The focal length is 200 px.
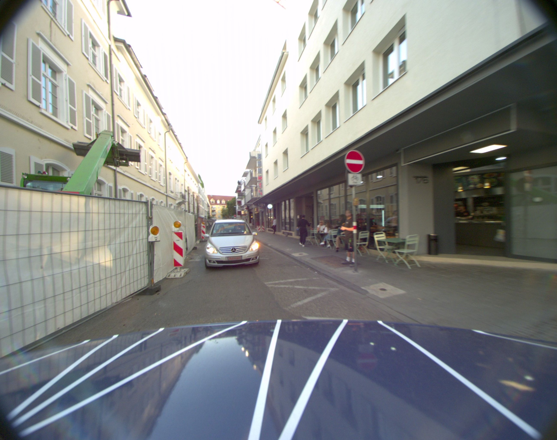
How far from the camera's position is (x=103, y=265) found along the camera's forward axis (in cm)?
320

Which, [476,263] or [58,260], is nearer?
[58,260]

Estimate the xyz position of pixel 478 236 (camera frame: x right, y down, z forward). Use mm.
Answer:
(7535, 532, 7427)

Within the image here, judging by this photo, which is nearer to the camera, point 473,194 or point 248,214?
point 473,194

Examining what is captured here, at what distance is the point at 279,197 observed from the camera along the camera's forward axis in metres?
16.7

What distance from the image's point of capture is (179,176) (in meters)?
30.5

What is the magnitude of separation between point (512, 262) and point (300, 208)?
10.9 metres

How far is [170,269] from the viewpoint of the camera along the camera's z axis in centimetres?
542

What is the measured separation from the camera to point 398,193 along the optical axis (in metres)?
6.01

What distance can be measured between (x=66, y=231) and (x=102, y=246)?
23.3 inches

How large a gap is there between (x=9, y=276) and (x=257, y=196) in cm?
2956

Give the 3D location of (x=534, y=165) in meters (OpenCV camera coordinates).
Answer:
(6.30, -1.40, 4.83)

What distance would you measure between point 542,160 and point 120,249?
372 inches

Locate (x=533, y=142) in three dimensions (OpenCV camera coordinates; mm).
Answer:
(5264, -1643, 4055)

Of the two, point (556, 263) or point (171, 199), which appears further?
point (171, 199)

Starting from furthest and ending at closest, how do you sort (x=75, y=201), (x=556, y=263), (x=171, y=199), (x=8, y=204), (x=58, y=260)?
(x=171, y=199) > (x=556, y=263) > (x=75, y=201) > (x=58, y=260) > (x=8, y=204)

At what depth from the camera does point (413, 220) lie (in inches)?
227

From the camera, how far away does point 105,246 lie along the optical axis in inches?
128

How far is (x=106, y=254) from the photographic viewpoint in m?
3.29

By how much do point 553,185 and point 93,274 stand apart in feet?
31.3

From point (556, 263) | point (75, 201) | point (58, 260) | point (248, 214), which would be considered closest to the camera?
point (58, 260)

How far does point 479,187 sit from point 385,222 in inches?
181

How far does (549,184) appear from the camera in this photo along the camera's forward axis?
182 inches
